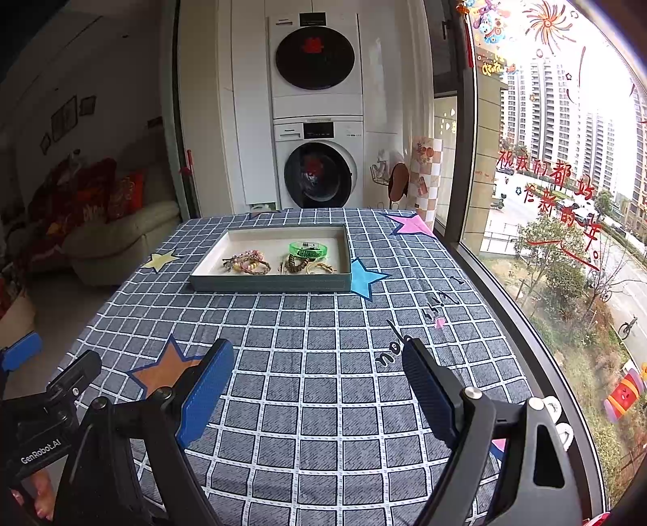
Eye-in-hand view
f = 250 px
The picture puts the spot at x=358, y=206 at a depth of 170.6 cm.
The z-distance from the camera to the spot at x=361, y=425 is 22.3 cm.
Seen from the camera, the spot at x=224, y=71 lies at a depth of 106.0 cm.
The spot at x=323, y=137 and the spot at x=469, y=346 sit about 152.7 cm from each other.
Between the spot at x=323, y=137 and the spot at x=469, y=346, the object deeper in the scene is the spot at x=323, y=137.
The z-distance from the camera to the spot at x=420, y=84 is 104.7 cm.
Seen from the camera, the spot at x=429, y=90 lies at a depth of 105.0 cm.
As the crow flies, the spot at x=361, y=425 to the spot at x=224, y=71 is 175.0 cm.
